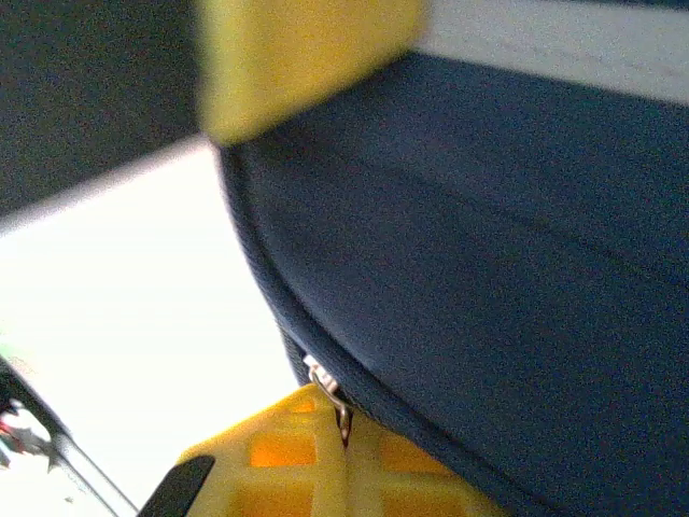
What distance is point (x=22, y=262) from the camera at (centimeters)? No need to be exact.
Roughly 31 centimeters from the viewpoint.
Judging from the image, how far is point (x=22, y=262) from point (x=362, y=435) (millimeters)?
roughly 345 millimeters
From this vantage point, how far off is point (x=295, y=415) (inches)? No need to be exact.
The camera is 3 inches from point (x=295, y=415).
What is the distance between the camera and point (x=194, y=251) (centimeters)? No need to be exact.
I'd estimate 22 centimeters.
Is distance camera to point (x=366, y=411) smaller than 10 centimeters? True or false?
True
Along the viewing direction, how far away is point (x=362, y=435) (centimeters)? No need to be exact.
It's roughly 7 centimeters from the lens.
